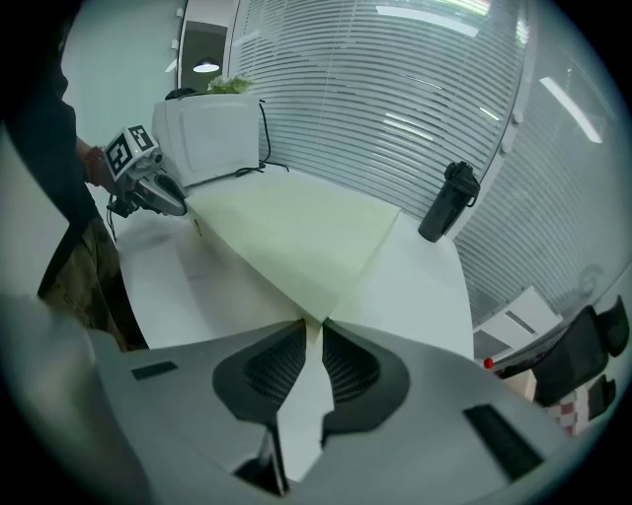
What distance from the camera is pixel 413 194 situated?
1.380ft

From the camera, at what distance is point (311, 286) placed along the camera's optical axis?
0.12 meters

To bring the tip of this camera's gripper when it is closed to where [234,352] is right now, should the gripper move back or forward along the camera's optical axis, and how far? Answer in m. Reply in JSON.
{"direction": "back", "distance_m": 0.051}

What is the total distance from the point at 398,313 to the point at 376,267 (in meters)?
0.09

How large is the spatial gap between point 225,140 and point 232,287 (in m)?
0.43

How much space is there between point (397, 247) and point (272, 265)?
0.29 metres

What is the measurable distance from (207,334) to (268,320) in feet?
0.26

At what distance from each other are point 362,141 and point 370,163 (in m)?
0.07

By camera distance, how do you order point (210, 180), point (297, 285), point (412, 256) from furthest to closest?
point (210, 180), point (412, 256), point (297, 285)

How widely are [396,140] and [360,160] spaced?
0.13m

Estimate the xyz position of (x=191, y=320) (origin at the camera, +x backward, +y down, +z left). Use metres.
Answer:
(-0.147, 0.091, 0.162)

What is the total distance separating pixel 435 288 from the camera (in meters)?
0.25

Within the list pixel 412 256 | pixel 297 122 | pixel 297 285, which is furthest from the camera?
pixel 297 122

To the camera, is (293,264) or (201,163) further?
(201,163)

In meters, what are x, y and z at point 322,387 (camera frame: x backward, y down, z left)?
(-0.129, 0.151, -0.006)

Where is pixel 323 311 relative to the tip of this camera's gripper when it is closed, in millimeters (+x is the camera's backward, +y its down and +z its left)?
(-2, -6, -12)

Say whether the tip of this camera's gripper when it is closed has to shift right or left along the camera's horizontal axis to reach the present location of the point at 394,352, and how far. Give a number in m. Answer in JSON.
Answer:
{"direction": "right", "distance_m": 0.043}

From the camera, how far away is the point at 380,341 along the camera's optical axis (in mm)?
68

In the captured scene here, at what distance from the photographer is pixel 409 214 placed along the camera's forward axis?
0.45 meters

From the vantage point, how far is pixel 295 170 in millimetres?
576

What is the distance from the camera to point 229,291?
0.613 feet

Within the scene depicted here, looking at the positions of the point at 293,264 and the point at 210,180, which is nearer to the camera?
the point at 293,264

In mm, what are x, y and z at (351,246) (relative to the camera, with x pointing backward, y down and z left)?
(-148, -4, -35)

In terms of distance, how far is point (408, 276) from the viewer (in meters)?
0.26

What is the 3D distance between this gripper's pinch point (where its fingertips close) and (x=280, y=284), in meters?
0.04

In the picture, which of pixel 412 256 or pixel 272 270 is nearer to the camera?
pixel 272 270

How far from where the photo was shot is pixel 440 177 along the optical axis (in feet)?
1.14
